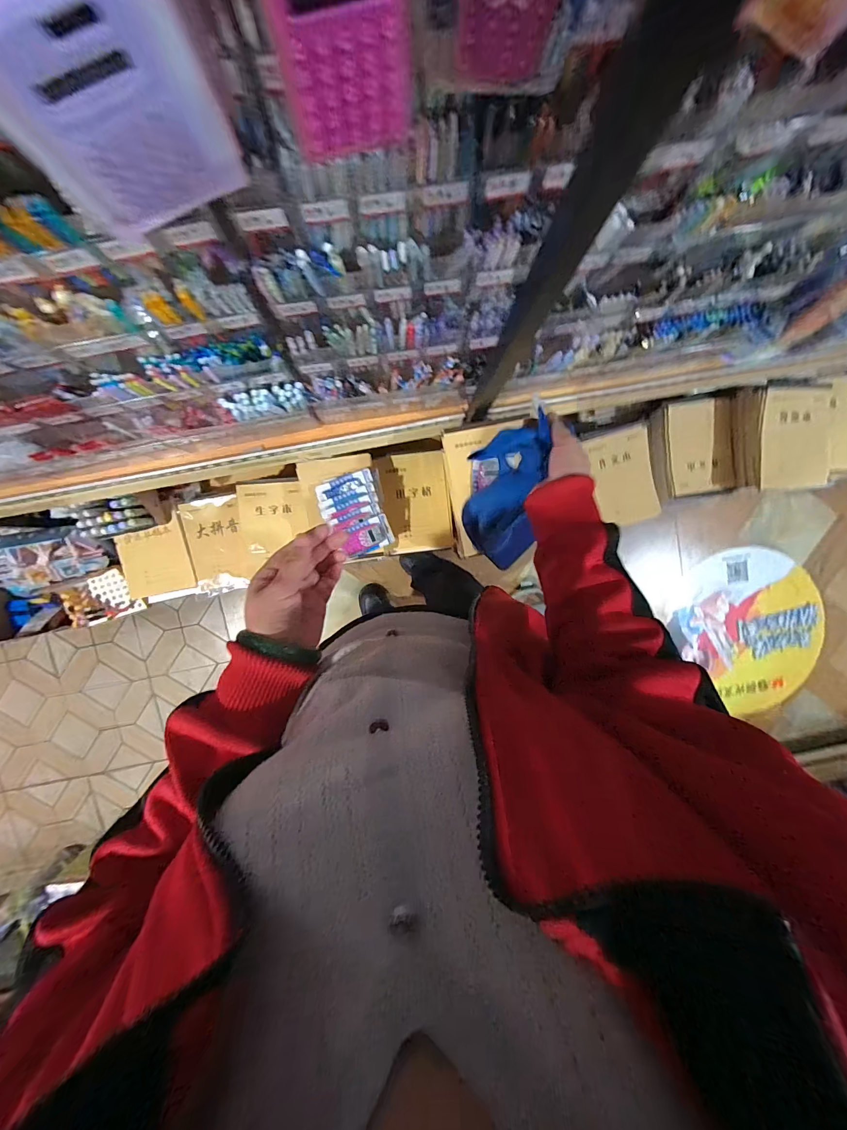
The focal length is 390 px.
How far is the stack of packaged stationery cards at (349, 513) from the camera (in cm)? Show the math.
Endpoints: (341, 474), (366, 556)
True size ≈ 20.4 cm
Size in the image = sqrt((366 - 341)^2 + (556 - 474)^2) = 86 px
Depth = focal length * true size / size in the image = 390 * 20.4 / 86 = 92.5 cm
